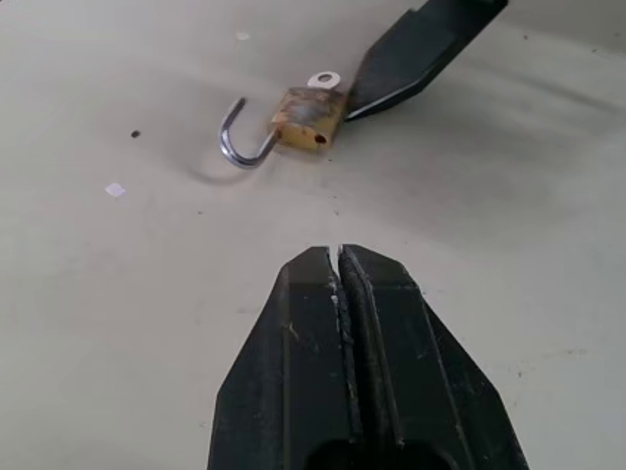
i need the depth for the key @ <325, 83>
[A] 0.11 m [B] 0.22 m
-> B
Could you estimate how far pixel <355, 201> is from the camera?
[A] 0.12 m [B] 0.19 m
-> B
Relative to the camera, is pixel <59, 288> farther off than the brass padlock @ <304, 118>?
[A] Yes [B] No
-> B
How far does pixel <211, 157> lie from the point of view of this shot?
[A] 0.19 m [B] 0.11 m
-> A
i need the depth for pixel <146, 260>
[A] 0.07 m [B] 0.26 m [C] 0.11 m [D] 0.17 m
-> D
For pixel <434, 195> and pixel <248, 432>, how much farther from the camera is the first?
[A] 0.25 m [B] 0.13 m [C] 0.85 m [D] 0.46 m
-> B
